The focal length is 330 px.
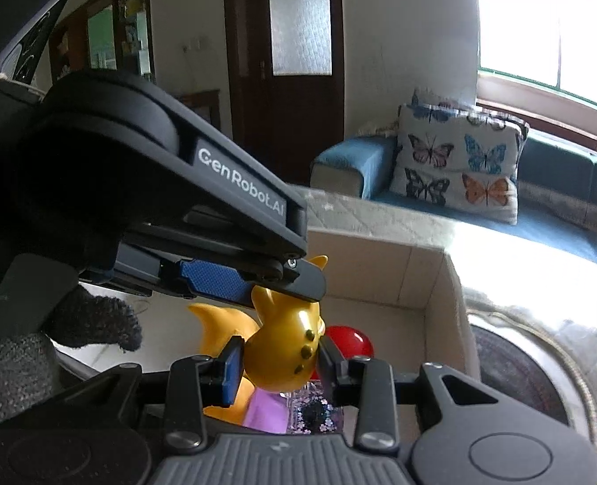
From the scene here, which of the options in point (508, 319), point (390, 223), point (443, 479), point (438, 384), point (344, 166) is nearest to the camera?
point (443, 479)

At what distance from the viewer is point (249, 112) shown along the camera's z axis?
2.40m

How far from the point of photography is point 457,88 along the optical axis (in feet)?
5.20

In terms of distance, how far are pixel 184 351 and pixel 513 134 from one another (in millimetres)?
1629

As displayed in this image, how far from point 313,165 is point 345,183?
145 mm

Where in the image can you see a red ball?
(348, 341)

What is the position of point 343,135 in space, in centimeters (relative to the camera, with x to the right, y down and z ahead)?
(29.7, -69.4, 205.2)

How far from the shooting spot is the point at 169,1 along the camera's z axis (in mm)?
2071

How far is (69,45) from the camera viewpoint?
2.67 meters

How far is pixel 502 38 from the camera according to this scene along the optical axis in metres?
1.48

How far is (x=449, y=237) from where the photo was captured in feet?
1.42

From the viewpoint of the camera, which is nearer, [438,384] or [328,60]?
[438,384]

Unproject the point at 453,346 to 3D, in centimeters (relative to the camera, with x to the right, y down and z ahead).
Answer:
(10.4, 6.7, 19.4)

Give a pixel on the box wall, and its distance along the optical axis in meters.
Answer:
(390,268), 0.280 meters

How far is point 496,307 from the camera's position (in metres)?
0.30

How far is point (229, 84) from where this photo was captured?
7.494 feet

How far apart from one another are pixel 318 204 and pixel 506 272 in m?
0.30

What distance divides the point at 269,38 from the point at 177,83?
0.86m

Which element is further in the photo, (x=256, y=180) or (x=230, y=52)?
(x=230, y=52)
